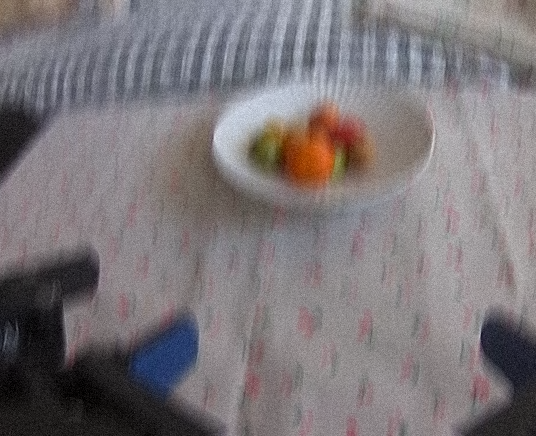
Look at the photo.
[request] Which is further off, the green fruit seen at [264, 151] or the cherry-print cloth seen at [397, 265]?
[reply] The green fruit.
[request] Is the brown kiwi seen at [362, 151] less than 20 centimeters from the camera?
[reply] Nope.
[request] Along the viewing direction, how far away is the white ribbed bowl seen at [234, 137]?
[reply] 43.3 centimeters.
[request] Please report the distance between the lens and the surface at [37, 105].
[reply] 64.4 centimeters.
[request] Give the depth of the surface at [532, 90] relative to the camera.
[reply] 45.3 centimeters.
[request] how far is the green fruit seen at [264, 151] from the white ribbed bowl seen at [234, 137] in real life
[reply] 5.2 centimeters.
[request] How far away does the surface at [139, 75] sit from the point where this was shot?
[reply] 59.4 centimeters.
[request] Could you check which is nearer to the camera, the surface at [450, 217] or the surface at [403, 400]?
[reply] The surface at [403, 400].
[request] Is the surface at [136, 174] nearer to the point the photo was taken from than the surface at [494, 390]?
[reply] Nope.
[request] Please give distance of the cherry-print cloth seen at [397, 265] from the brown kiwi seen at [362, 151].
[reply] 11.6 centimeters.
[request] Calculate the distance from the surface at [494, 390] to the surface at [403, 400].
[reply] 6.2 centimeters.
